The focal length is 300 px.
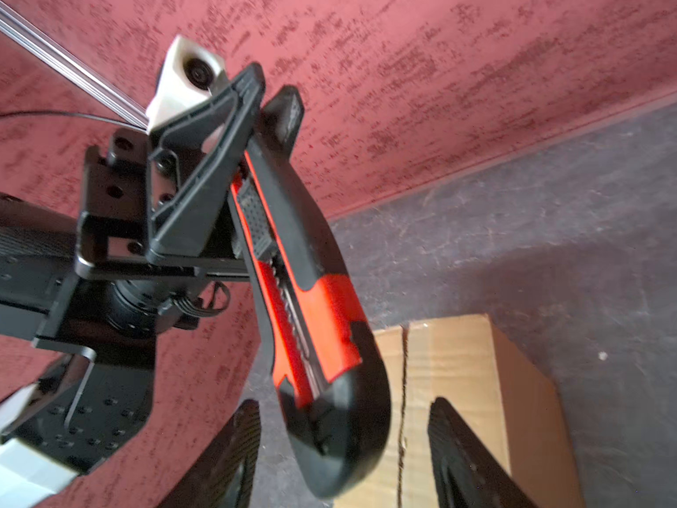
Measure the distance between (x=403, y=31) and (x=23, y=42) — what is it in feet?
2.361

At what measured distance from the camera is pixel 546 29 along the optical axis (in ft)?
1.111

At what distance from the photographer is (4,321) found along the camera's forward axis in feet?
0.568

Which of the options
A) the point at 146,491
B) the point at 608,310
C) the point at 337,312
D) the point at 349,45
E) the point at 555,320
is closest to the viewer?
the point at 337,312

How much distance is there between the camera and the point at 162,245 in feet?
0.438

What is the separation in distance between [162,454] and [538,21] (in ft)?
3.024

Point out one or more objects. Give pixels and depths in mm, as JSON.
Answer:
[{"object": "red-and-black utility knife", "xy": [314, 320], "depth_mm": 80}]

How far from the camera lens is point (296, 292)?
0.087 meters

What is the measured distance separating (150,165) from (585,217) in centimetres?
43.6

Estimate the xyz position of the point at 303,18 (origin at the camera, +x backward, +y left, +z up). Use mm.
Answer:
(-403, 49, 304)

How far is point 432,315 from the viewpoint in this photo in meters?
0.437

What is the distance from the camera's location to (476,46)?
373 millimetres

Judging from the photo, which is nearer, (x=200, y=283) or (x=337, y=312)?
(x=337, y=312)

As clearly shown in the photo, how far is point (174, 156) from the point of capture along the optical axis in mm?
147

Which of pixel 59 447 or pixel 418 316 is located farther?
pixel 418 316

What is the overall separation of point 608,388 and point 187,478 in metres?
0.353

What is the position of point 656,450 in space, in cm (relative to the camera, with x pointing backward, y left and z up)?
(-23.8, -25.1, -14.5)

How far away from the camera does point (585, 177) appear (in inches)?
14.65
